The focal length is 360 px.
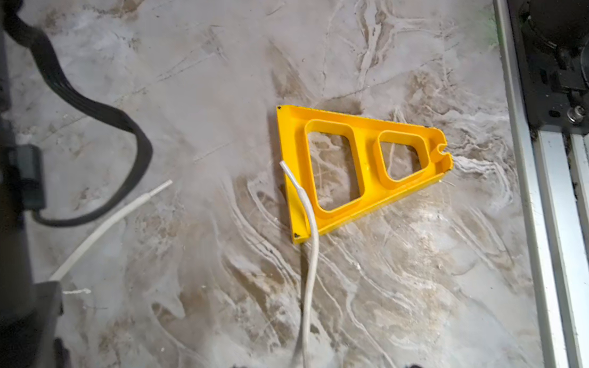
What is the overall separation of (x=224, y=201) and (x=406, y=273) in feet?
0.446

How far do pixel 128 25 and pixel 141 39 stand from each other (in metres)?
0.018

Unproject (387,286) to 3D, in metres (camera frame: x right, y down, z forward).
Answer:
(0.065, 0.066, 0.241)

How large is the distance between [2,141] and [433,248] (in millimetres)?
240

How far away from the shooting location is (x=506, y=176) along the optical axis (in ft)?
0.900

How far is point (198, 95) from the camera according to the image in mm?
285

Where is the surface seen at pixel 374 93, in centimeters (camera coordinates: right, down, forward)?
(6.8, -7.0, 29.4)

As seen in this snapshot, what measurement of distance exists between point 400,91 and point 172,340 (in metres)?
0.241

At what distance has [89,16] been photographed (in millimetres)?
305

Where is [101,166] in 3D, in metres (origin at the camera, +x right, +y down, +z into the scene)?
(-0.132, -0.011, 0.262)

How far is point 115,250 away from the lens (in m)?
0.243

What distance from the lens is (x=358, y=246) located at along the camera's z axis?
24.9 centimetres

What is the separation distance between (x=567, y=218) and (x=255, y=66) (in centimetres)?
27.4

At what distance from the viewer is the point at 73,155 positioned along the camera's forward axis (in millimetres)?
264

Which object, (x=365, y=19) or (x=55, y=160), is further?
(x=365, y=19)

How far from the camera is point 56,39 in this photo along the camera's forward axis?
0.296 meters

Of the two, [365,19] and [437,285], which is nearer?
[437,285]

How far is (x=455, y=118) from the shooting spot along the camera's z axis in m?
0.290

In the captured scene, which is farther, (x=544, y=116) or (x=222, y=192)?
(x=544, y=116)

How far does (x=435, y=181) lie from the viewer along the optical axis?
265 millimetres

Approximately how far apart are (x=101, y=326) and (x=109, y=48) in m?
0.194

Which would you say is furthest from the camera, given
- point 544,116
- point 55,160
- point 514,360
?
point 544,116

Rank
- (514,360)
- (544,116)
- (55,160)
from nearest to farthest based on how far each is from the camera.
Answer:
(514,360)
(55,160)
(544,116)
